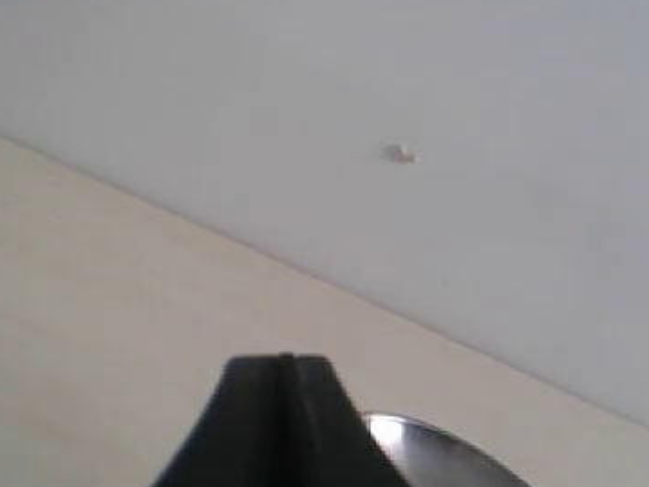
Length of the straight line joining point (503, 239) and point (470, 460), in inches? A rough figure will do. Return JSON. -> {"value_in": 7}
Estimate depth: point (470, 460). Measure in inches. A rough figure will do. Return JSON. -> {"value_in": 22}
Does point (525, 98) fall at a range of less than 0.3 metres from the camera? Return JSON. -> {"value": false}
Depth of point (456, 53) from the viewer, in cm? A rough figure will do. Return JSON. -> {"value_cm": 61}
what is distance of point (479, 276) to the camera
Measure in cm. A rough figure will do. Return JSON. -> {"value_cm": 71}
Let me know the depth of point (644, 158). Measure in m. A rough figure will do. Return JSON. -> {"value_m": 0.65}
